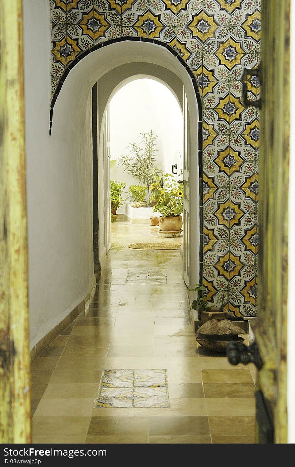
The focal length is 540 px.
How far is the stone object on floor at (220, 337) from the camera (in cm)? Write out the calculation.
Edge pixels: (196, 333), (244, 333)
Actual size ≈ 36.5 cm
Apparent size = 244 − 196 = 48 px
Distance from the camera = focal length × actual size ÷ apparent size = 540 × 36.5 ÷ 48 = 410.6 cm
